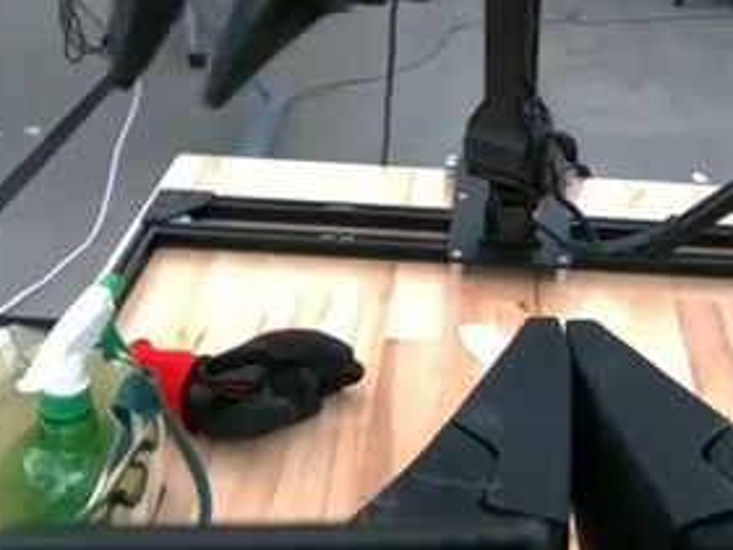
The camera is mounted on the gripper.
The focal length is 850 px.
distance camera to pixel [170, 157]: 278 centimeters.
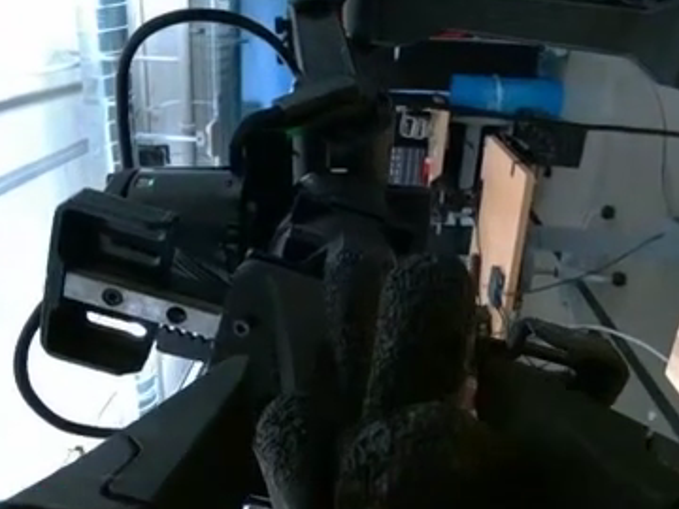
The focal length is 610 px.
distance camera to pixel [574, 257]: 324 centimeters.
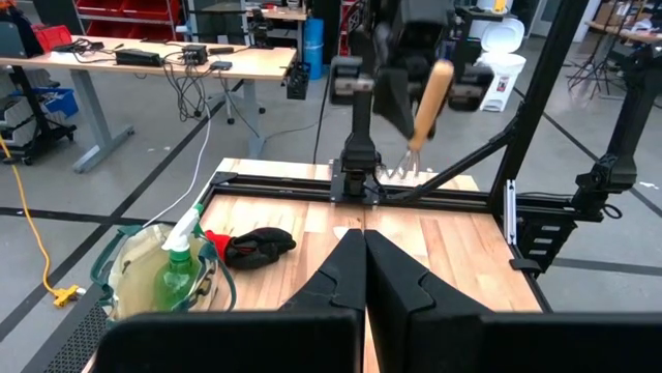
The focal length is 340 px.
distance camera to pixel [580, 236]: 218 centimeters.
